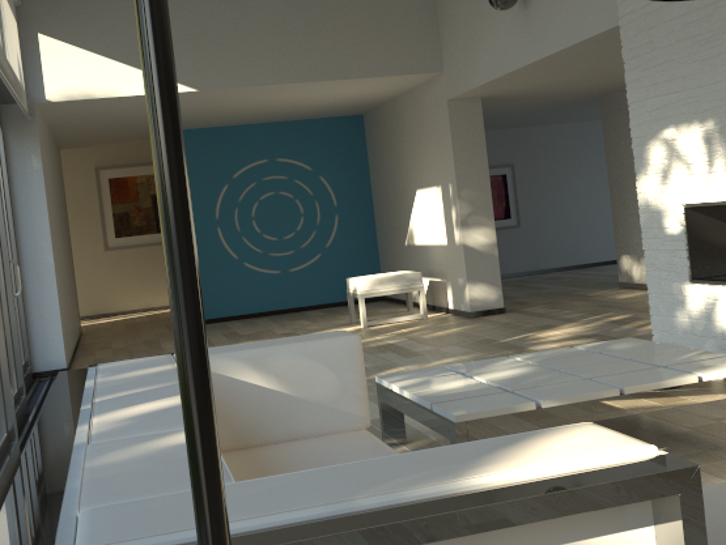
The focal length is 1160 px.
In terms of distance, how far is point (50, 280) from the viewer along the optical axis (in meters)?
9.56

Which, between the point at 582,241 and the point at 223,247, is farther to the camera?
the point at 582,241

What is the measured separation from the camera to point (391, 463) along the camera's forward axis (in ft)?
5.29

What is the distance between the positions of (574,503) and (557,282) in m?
12.0

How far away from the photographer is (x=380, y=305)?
13071 mm

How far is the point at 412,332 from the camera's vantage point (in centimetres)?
967

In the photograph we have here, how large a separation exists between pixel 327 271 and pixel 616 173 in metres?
3.75

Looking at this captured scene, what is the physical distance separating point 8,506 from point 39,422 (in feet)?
2.68

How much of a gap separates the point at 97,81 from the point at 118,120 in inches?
76.0

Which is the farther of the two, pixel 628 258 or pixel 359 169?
pixel 359 169

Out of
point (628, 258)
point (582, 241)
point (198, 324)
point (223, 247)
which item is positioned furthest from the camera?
point (582, 241)

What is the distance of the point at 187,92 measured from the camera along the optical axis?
9786 millimetres

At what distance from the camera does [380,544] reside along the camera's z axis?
4.39ft

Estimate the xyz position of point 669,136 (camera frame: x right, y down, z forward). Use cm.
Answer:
(158, -70, 587)

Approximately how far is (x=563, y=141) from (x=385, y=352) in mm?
7531

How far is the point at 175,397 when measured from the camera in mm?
2553

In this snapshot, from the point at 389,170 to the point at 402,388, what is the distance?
820 centimetres

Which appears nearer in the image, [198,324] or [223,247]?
[198,324]

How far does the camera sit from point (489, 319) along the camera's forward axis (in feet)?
32.8

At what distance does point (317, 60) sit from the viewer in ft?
32.7

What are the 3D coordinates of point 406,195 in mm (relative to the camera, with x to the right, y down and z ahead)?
(451, -803, 12043)

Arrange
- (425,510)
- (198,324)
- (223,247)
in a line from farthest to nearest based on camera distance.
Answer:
(223,247), (425,510), (198,324)

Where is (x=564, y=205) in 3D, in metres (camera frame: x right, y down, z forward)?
(2.68, -0.89, 15.26)
